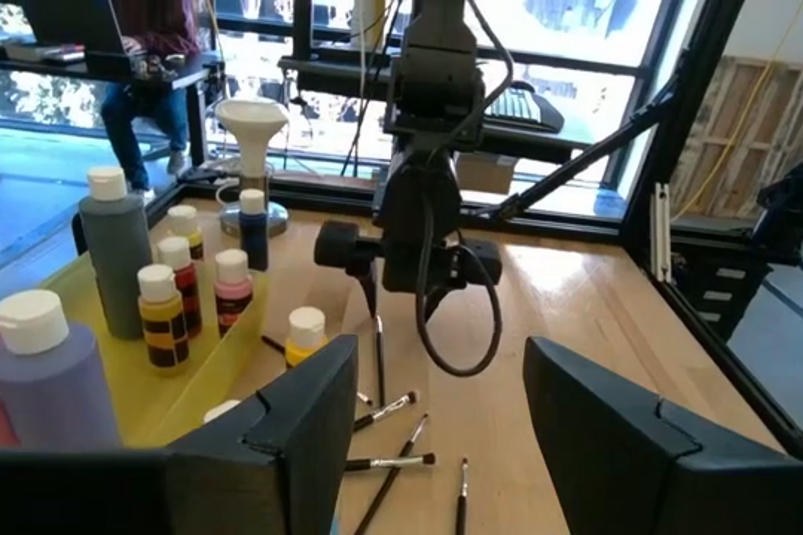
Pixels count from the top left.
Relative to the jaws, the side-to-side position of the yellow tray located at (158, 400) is 21.2 cm left.
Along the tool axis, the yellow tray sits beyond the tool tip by 24.7 cm.
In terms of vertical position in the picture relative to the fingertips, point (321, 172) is further up.
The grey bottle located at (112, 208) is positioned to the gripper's left.
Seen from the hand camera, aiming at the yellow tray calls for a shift down.
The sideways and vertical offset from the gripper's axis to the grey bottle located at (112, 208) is 25.0 cm left and 3.2 cm down.
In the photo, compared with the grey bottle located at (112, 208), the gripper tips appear lower.
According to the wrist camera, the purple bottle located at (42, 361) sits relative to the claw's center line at 7.0 cm down.
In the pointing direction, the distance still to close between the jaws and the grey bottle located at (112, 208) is 29.9 cm.
